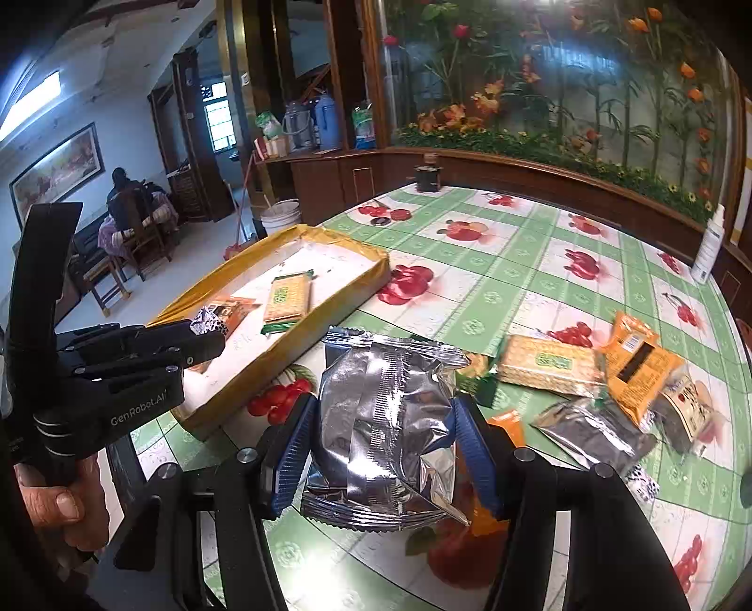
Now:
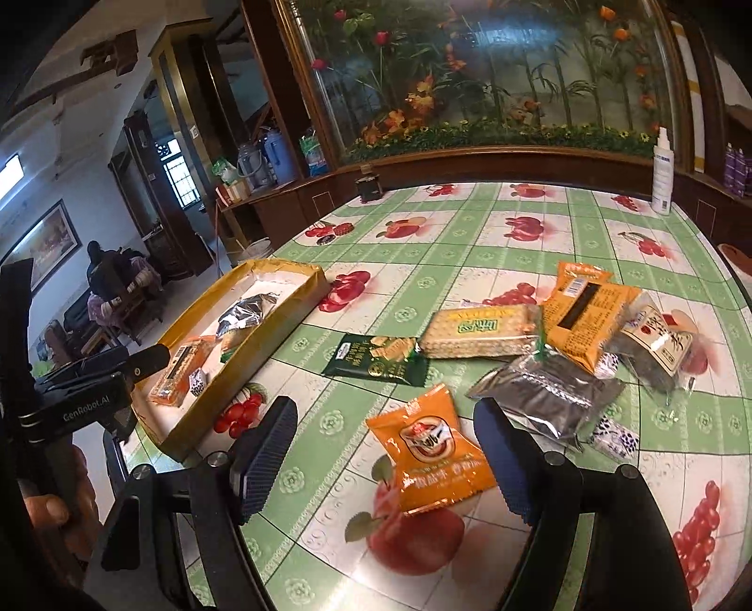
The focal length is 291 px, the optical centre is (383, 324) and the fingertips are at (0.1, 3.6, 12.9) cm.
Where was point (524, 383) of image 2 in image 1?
[585, 424]
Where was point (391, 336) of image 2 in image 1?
[462, 349]
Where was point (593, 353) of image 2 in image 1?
[641, 409]
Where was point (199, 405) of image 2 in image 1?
[235, 383]
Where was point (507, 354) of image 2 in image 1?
[573, 393]
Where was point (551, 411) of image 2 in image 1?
[603, 454]
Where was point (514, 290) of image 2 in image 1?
[574, 328]
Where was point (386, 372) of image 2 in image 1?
[457, 386]
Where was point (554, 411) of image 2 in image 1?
[606, 454]
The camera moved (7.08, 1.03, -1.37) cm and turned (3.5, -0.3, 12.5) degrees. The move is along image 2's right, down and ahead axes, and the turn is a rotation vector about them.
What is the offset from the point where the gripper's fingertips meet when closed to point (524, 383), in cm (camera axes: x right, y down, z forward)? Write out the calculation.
Match in image 1: (585, 424)
Lens distortion: too large to triangulate
Depth ≈ 17.9 cm
Right of the camera ≈ 9.6 cm
Down from the camera ≈ 4.1 cm
Offset = (right, down, depth) - fingertips = (9.6, 4.1, 17.9) - (0.1, 3.6, 12.9) = (9.5, 0.5, 5.0) cm
Would closing now pinch that exact spot? no
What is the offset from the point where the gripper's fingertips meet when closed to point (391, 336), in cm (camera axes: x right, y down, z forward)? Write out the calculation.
Match in image 1: (462, 349)
Lens distortion: small
With the camera's turn undone = (462, 349) rotated by (-3.5, 0.3, -12.5) degrees = (470, 349)
Parallax in x = 470 - 391 = 79 px
Pixels from centre = 470 - 383 = 87 px
Depth = (focal length * move right - pixels from centre * move ahead) / parallax = (291 * 7.08 - 87 * (-1.37)) / 79 = (2060.28 - (-119.19)) / 79 = 2179.47 / 79 = 27.6 cm
Right of the camera = (x - centre x) * depth / focal length = (391 - 383) * 27.6 / 291 = 0.8 cm
Down from the camera = (y - centre y) * depth / focal length = (336 - 324) * 27.6 / 291 = 1.1 cm
Offset = (right, down, depth) - fingertips = (0.8, 1.1, 27.6) - (0.1, 3.6, 12.9) = (0.7, -2.5, 14.7) cm
Would closing now pinch that exact spot? no
